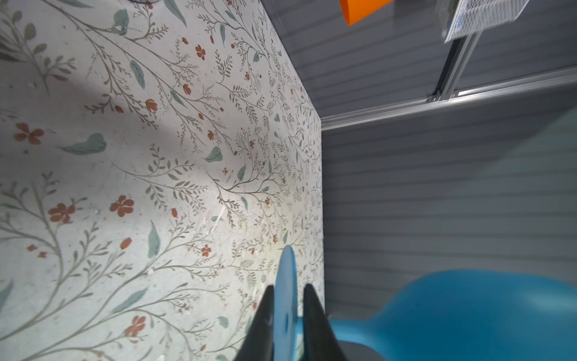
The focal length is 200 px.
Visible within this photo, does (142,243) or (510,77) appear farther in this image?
(510,77)

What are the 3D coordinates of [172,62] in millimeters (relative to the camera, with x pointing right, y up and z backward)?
(-129, 122, -224)

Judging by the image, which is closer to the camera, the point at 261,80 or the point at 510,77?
the point at 261,80

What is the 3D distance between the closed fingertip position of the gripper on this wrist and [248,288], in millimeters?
256

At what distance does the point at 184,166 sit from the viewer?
0.748 ft

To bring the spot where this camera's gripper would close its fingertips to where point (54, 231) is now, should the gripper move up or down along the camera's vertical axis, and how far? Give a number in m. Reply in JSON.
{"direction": "up", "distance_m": 0.020}

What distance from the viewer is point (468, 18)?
1.257 ft

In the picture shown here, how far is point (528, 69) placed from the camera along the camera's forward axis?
622 millimetres

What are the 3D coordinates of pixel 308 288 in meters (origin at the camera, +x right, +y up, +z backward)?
(0.009, -0.045, -0.091)

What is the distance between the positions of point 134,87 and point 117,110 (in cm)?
2.8

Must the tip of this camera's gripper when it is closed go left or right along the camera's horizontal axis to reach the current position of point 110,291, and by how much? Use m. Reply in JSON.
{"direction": "left", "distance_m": 0.139}

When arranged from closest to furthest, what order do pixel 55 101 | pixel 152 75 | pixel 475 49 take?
pixel 55 101 < pixel 152 75 < pixel 475 49

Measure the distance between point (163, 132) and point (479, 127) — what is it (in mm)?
923

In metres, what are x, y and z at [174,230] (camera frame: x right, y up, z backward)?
(-0.119, -0.049, -0.211)

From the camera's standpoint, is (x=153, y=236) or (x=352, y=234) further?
(x=352, y=234)

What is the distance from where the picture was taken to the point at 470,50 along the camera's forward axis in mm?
545

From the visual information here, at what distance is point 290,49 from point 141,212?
579mm

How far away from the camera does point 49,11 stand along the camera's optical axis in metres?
0.139

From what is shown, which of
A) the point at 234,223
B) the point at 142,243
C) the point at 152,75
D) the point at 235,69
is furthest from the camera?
the point at 235,69

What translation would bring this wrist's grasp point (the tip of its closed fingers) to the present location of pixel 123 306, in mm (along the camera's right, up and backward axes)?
(-134, -45, -71)

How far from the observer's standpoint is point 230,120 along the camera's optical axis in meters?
0.309

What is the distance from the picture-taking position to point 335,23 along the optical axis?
517 mm

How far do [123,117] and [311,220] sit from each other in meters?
0.532

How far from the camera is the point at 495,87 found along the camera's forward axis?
67.8cm

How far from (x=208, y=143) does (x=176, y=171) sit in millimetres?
60

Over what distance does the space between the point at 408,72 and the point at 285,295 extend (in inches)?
30.69

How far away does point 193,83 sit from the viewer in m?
0.249
